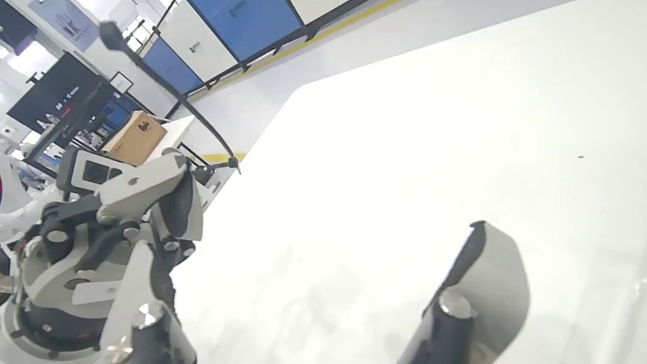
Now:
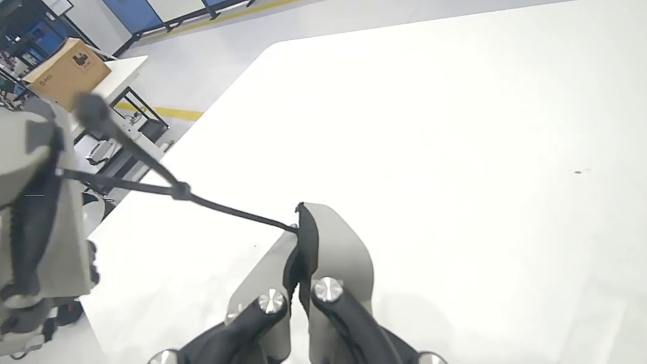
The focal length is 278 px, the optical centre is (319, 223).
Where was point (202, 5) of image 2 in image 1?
[235, 62]
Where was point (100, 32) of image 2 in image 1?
[154, 101]
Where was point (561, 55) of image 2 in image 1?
[554, 56]
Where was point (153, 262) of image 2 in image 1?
[218, 283]
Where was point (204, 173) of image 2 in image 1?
[252, 204]
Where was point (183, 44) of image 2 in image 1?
[221, 97]
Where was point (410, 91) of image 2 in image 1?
[420, 108]
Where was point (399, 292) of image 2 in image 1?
[426, 281]
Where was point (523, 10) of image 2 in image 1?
[516, 21]
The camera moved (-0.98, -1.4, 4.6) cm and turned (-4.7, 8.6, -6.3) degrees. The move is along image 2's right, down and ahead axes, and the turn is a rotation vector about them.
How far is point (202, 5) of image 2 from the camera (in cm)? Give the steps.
In image 1: (235, 62)
Lens distortion: small
With the camera's turn undone = (235, 62) rotated by (4.7, -8.6, 6.3) degrees = (203, 8)
Parallax in y = 8 - 5 = 3 px, too small to triangulate
Depth by eye ≈ 335.5 cm
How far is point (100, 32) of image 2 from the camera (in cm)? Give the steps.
In image 1: (154, 101)
Lens distortion: small
With the camera's turn undone = (154, 101) rotated by (4.7, -8.6, 6.3) degrees = (101, 34)
Parallax in y = 34 - 32 = 2 px, too small to triangulate
Depth by eye ≈ 386.0 cm
